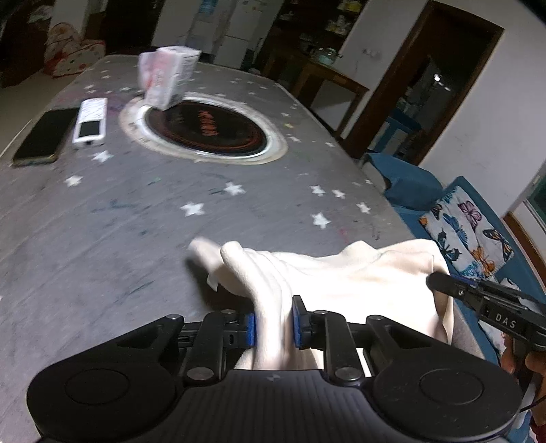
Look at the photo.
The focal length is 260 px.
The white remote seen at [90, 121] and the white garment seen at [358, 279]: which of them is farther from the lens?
The white remote.
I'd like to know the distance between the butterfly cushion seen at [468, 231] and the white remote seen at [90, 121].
Around 1714 millimeters.
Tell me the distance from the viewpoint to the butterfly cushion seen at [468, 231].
Around 1206 millimeters.
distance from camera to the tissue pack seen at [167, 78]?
Around 355 millimeters.
